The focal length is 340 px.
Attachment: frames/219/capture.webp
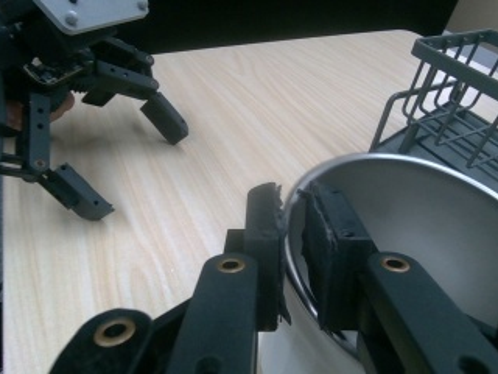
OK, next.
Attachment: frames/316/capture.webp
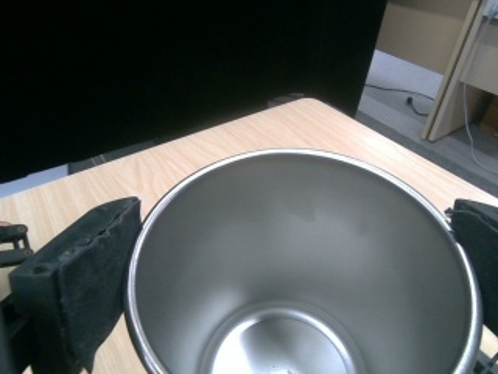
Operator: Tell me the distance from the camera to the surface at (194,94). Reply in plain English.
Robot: Close to 45.9 inches.
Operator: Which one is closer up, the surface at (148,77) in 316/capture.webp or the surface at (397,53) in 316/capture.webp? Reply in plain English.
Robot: The surface at (148,77) in 316/capture.webp sits closer.
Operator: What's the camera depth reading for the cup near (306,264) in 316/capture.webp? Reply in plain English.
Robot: It's roughly 4.6 inches from the lens.
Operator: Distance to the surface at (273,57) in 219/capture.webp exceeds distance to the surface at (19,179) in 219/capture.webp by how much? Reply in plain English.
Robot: Looks like 7.5 inches.
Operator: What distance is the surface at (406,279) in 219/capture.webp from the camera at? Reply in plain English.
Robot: Close to 2.6 inches.
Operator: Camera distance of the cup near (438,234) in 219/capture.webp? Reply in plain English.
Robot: About 6.4 inches.
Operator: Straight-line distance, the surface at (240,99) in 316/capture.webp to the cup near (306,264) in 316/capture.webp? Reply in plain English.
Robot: That's roughly 48.5 inches.
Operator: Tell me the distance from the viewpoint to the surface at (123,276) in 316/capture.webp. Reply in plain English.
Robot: I'd say 3.1 inches.
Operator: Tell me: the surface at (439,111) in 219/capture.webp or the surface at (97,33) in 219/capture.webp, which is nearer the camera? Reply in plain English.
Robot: Should be the surface at (97,33) in 219/capture.webp.
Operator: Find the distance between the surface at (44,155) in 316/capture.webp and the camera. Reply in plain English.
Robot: 39.9 inches.
